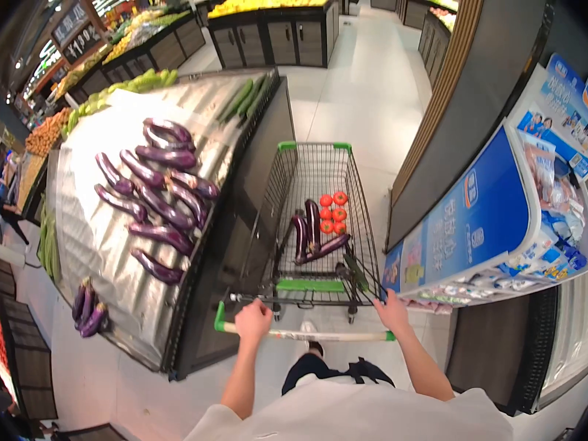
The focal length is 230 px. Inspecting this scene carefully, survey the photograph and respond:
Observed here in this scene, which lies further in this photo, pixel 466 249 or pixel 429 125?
pixel 429 125

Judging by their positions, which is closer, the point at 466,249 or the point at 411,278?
the point at 466,249

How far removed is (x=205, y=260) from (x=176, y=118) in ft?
2.069

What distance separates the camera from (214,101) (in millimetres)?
912

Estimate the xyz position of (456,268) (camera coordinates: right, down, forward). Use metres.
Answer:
(0.490, 0.142, 0.541)

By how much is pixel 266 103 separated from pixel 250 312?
94.9 centimetres

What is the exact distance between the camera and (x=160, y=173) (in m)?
0.736

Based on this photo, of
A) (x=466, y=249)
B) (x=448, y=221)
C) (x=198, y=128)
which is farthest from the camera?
(x=198, y=128)

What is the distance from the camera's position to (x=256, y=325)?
54.8cm

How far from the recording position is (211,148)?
860 mm

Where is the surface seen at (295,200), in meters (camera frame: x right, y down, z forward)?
(0.008, -0.109, 1.251)

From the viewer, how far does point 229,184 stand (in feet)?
2.744

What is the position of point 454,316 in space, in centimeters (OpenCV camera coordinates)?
(113.8, 67.7, 119.7)

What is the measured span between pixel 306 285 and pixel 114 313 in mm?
799

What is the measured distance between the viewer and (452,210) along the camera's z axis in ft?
2.035

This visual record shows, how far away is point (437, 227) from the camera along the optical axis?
28.55 inches

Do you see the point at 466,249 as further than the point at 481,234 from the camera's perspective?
Yes

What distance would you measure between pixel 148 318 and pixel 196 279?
238 millimetres

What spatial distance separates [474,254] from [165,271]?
36.32 inches

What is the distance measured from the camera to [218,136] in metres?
0.885

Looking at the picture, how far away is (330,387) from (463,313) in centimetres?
136.3

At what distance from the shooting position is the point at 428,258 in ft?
2.461

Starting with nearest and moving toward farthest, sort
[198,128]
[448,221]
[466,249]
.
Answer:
[466,249]
[448,221]
[198,128]
